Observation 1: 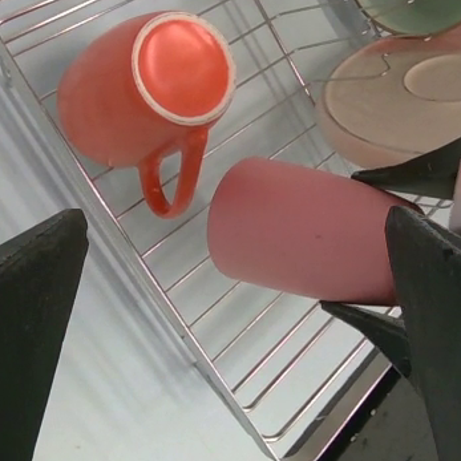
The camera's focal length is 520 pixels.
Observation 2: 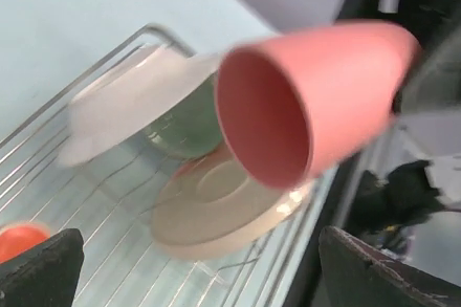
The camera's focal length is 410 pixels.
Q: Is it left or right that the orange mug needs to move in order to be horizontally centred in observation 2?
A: left
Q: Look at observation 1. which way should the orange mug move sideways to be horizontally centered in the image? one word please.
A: right
